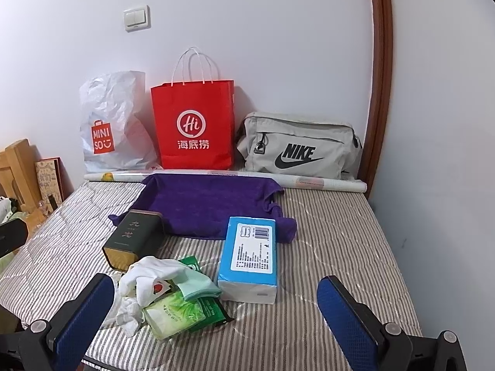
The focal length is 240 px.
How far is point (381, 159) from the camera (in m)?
0.678
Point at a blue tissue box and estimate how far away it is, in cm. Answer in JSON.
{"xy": [250, 254], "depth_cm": 37.8}
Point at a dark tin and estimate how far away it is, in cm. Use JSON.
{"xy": [131, 240], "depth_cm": 40.6}
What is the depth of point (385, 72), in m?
0.533
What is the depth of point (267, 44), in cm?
60.2
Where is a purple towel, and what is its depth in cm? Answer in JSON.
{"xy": [207, 203], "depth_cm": 59.7}
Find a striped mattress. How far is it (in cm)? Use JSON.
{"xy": [328, 262], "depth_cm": 42.8}
